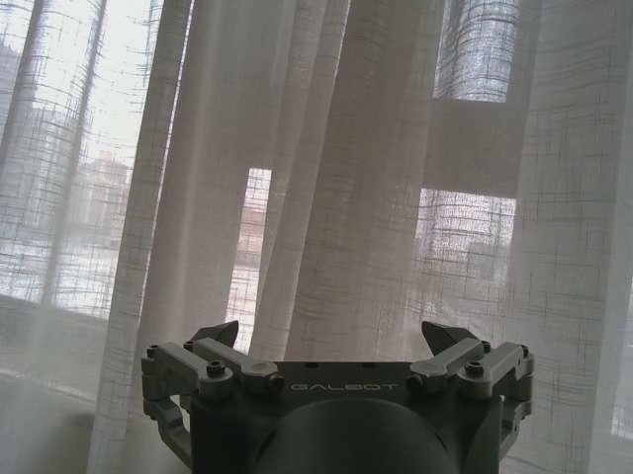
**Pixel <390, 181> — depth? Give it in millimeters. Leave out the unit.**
385

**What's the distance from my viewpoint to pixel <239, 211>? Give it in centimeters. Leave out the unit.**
46.8

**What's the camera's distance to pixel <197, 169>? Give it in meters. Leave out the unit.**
0.452

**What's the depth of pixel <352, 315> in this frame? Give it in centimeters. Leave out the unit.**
37.0

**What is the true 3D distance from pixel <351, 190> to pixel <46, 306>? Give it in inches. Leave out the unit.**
15.2

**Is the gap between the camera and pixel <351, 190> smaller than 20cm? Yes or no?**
No

